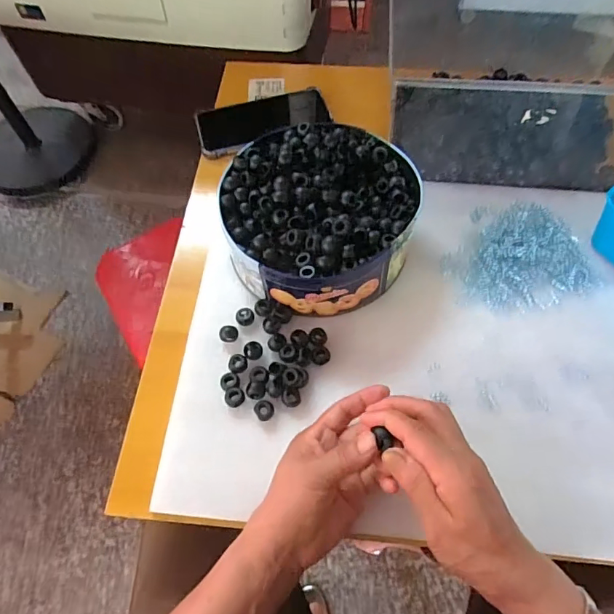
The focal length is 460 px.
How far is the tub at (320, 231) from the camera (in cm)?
45.2
